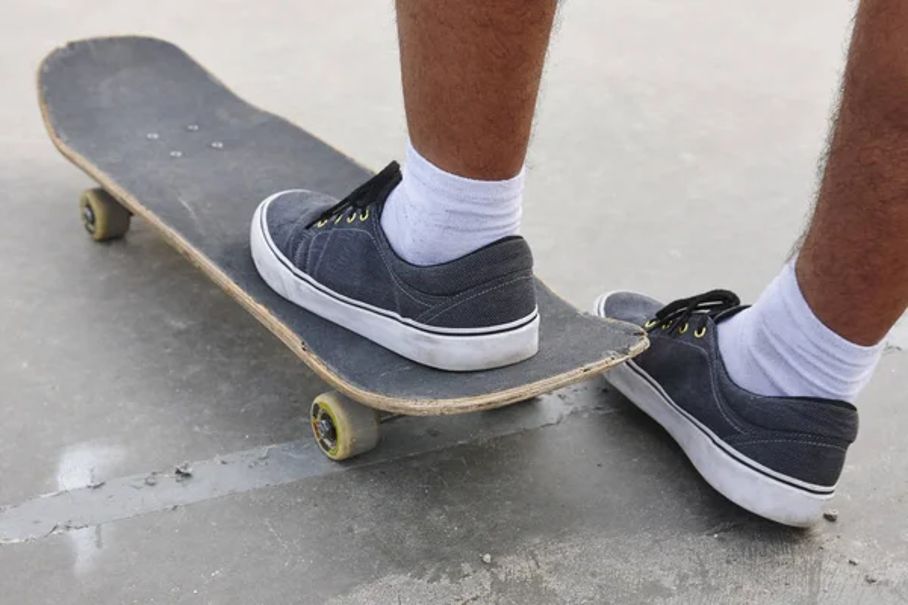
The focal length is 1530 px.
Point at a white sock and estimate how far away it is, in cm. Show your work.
Position in the image: (792, 348)
Opposite edges: (725, 321), (869, 380)
Apparent size = √((869 - 725)² + (380 - 321)²) = 156 px
Physical size ≈ 13.1 cm
Depth = focal length × physical size / apparent size = 1530 × 13.1 / 156 = 128.5 cm
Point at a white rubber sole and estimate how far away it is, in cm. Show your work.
Position in the image: (389, 322)
Opposite edges: (253, 259), (525, 359)
Apparent size = √((525 - 253)² + (359 - 259)²) = 290 px
Physical size ≈ 25.2 cm
Depth = focal length × physical size / apparent size = 1530 × 25.2 / 290 = 133.0 cm
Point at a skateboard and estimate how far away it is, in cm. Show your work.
Position in the image: (211, 214)
Opposite edges: (43, 64), (524, 400)
Apparent size = √((524 - 43)² + (400 - 64)²) = 587 px
Physical size ≈ 64.2 cm
Depth = focal length × physical size / apparent size = 1530 × 64.2 / 587 = 167.3 cm
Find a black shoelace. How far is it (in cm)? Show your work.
Position in the image: (365, 194)
Opposite edges: (307, 227), (400, 171)
Apparent size = √((400 - 307)² + (227 - 171)²) = 109 px
Physical size ≈ 9.8 cm
Depth = focal length × physical size / apparent size = 1530 × 9.8 / 109 = 137.6 cm
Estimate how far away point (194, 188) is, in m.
1.64
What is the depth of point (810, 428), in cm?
127.4
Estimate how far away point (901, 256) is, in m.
1.22
